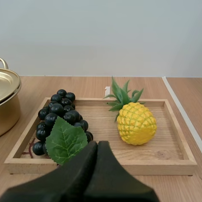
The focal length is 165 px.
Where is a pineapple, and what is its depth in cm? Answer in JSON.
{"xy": [137, 124], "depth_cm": 23.4}
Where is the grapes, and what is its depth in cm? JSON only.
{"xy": [59, 112], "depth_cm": 24.9}
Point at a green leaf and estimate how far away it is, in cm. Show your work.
Position in the image: (65, 141)
Opposite edges: (55, 162), (74, 126)
Span in the image = sqrt((74 - 55)^2 + (162 - 126)^2) = 41 px
Actual span: about 5.0 cm
Distance = focal length * actual span / span in the image = 165 * 5.0 / 41 = 20.1 cm
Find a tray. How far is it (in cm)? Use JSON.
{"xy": [180, 140], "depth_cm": 26.4}
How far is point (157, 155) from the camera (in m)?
0.253
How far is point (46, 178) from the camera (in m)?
0.061
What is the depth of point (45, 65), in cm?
46.5
